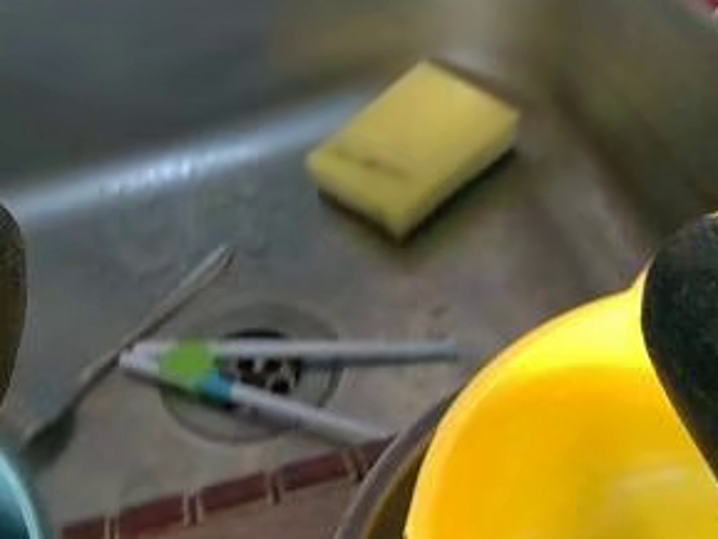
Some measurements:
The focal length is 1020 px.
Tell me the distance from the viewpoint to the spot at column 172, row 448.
Approximately 45.1 centimetres.
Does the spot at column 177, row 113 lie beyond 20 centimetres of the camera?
Yes.
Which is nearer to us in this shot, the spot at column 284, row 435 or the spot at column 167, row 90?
The spot at column 284, row 435, it seems.
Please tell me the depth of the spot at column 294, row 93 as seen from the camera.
55.1 centimetres, roughly.
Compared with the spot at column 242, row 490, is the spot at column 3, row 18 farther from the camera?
Yes.
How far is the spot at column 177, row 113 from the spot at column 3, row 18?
It's about 10.8 centimetres.
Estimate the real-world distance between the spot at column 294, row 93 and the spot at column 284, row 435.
About 20.0 centimetres apart.
